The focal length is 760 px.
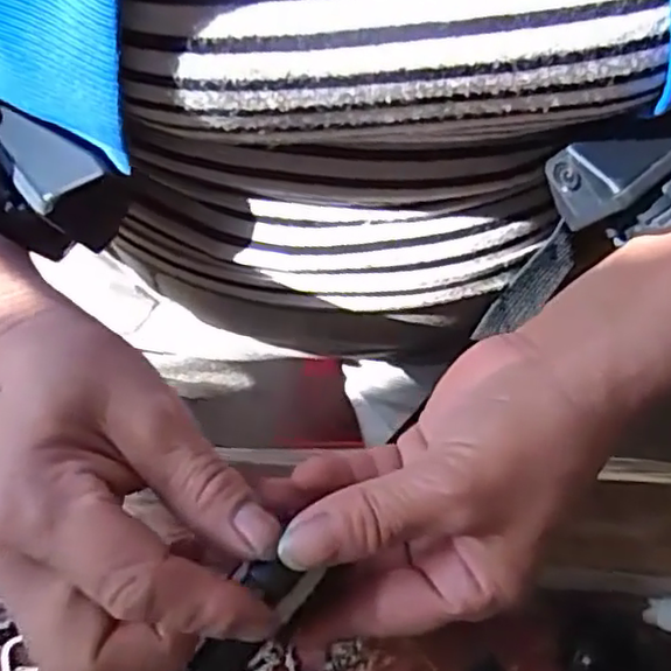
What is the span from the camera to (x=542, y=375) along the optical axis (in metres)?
0.216

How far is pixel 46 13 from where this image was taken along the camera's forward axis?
197mm

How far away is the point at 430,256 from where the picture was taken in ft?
1.063

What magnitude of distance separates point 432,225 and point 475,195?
2.2 cm

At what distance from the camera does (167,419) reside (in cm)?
21.8

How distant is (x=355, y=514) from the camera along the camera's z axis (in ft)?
0.677

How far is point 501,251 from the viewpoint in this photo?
0.333 meters

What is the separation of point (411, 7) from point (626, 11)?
0.188 feet

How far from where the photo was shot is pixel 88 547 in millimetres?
188

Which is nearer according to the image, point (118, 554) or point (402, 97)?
point (118, 554)

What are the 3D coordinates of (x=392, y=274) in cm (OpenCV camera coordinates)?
(2.5, -2.6, 32.5)

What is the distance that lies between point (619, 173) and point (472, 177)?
7.1 cm

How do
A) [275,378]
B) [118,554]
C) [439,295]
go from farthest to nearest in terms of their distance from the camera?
[275,378] > [439,295] > [118,554]

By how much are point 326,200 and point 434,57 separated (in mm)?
106

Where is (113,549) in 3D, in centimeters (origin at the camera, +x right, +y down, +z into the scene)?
(-5.4, 5.2, 18.8)

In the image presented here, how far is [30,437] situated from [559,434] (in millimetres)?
141

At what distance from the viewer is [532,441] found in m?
0.205

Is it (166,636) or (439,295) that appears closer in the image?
(166,636)

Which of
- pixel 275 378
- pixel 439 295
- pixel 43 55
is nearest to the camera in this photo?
pixel 43 55

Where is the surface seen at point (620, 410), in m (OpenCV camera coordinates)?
(0.081, 0.021, 0.211)

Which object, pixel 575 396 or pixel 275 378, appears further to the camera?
pixel 275 378

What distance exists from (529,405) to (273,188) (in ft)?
0.479

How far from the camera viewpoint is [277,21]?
19.9 cm
